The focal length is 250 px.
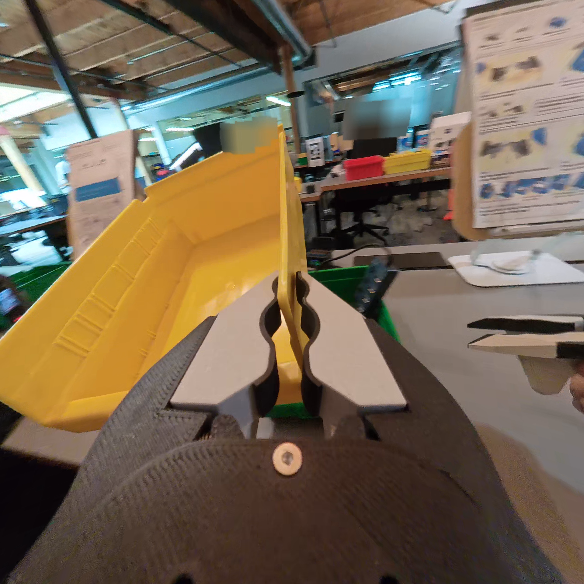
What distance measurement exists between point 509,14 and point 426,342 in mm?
663

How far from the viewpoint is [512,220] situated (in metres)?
0.474

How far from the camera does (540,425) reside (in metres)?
0.308

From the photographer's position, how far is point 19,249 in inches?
153.91

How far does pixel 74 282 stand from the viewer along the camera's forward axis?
21.6 cm

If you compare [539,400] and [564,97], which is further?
[564,97]

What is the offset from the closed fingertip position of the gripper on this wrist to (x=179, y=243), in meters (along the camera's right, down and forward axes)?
(-0.164, -0.056, 0.205)

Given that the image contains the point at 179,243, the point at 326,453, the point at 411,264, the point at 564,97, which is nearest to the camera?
the point at 326,453

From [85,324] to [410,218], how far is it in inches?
141.02

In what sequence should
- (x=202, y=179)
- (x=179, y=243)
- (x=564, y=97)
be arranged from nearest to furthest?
(x=202, y=179), (x=179, y=243), (x=564, y=97)

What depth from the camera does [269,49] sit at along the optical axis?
192.14 inches

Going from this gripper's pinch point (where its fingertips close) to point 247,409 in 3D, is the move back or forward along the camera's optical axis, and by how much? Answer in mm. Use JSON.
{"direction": "back", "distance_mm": 84}

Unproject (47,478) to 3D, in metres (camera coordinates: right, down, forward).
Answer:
(-0.398, 0.303, 0.399)

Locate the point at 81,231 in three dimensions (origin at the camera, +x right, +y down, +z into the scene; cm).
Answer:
(-76.8, -22.2, 89.5)

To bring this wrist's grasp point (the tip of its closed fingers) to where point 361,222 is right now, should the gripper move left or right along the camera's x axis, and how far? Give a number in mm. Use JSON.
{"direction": "right", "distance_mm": 747}

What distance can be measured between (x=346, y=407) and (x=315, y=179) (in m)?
2.951

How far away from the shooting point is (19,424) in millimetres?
435

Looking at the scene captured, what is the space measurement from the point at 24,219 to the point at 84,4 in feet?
11.223

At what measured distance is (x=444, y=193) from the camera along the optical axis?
387.0 cm

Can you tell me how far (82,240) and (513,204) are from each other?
1265mm

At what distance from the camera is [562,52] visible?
452 millimetres

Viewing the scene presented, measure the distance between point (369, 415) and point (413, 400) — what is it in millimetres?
14

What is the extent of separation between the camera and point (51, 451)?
378 millimetres

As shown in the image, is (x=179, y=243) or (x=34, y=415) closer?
(x=34, y=415)

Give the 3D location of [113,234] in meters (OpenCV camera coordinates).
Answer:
(-0.195, -0.063, 0.268)

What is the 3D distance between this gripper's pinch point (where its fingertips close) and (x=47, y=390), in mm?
200

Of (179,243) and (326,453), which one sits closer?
(326,453)
